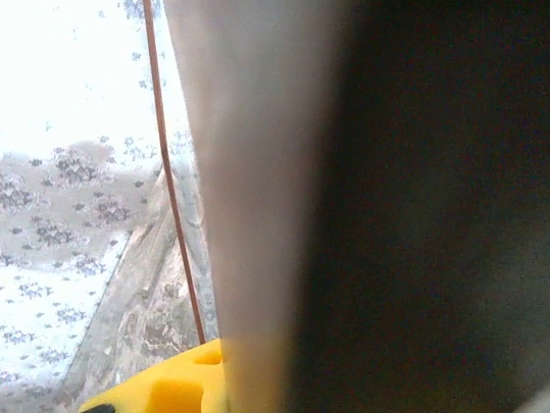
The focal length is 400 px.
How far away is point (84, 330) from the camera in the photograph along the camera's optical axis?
26.44 inches

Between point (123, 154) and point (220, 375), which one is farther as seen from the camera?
point (123, 154)

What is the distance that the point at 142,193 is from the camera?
0.55 metres

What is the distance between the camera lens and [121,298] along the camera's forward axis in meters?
0.54

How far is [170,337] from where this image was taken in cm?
40.7

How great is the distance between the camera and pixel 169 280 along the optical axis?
1.416 ft

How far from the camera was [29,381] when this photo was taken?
0.78m

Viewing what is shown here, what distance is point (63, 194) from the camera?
21.46 inches

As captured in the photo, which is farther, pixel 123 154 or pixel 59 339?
pixel 59 339

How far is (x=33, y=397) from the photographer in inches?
32.02

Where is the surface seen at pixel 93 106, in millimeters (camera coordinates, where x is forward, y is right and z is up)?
(483, -220, 121)

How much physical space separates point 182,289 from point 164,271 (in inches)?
2.03

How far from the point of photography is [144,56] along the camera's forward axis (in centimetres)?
46.5

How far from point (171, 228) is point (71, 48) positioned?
0.741ft

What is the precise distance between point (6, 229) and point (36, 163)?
11.8cm

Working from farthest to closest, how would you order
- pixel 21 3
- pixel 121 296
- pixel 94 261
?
pixel 94 261, pixel 121 296, pixel 21 3

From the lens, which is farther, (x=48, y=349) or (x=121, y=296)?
(x=48, y=349)

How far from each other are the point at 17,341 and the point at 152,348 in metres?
0.41

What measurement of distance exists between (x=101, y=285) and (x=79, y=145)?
234 millimetres

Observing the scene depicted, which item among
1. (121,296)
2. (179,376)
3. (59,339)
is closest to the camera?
(179,376)

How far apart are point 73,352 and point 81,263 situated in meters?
0.18

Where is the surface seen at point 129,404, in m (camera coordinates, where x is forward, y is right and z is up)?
(0.062, -0.022, -0.030)

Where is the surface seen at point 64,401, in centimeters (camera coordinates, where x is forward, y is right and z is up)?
(70.4, -36.3, -33.7)
